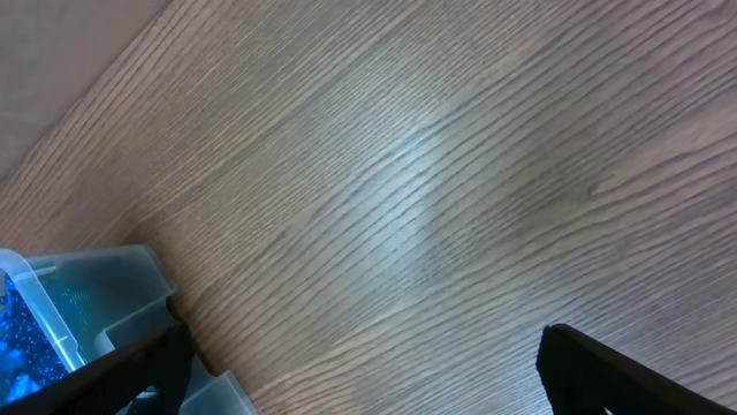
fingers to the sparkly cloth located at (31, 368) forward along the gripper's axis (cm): 14.8
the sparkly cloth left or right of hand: left
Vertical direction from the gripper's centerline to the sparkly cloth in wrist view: down
